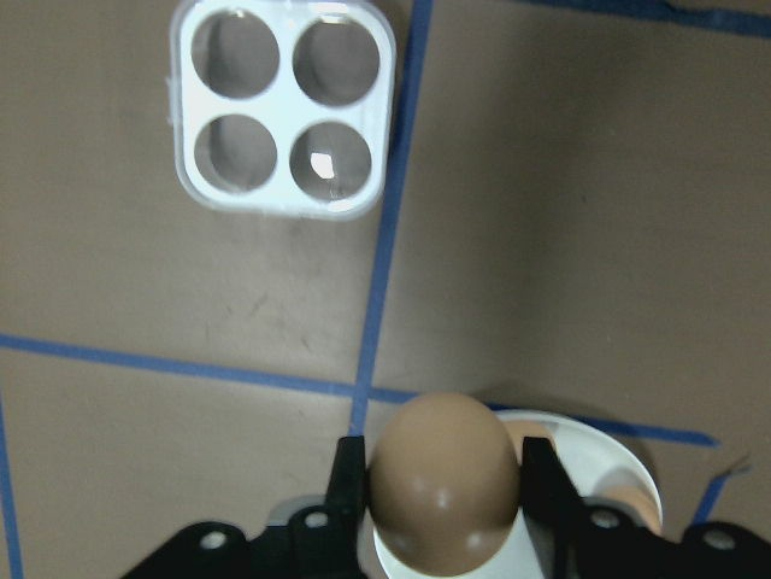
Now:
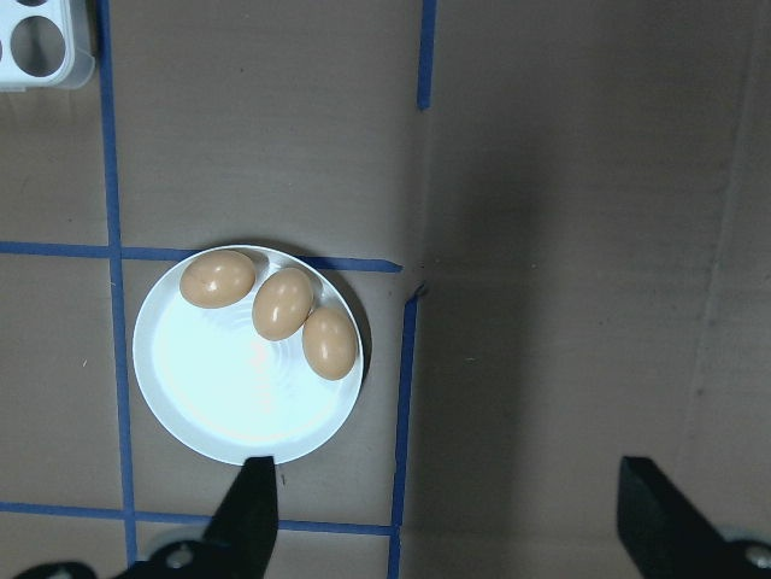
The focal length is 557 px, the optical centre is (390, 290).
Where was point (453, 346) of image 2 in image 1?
[753, 528]
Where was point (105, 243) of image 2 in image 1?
[351, 380]
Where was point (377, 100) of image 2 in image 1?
[750, 252]
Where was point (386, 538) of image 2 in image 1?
out of view
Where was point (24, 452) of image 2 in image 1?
out of view
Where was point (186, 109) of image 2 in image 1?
[491, 238]
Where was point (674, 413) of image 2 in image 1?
out of view
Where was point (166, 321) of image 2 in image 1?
hidden
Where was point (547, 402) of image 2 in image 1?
out of view
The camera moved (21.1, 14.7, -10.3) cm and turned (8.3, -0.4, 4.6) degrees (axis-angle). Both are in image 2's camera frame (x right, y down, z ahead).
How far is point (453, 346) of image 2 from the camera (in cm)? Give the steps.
Same point in image 1: (753, 528)
Lens distortion: small
Without the rotation = (753, 528) rotated by (-8.3, 0.4, -4.6) degrees = (808, 598)
Parallax in x = 808 - 453 = 355 px
Pixels from centre = 808 - 390 = 418 px
Depth = (focal length * move right - pixels from centre * move ahead) / parallax = (557 * 21.1 - 418 * (-10.3)) / 355 = (11752.7 - (-4305.4)) / 355 = 16058.1 / 355 = 45.2 cm
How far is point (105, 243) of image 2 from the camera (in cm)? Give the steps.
Same point in image 1: (351, 380)
Lens distortion: small
Without the rotation = (351, 380) rotated by (-8.3, 0.4, -4.6) degrees = (365, 468)
Parallax in x = 365 - 105 = 260 px
Pixels from centre = 365 - 390 = -25 px
Depth = (focal length * move right - pixels from centre * move ahead) / parallax = (557 * 21.1 - (-25) * (-10.3)) / 260 = (11752.7 - 257.5) / 260 = 11495.2 / 260 = 44.2 cm
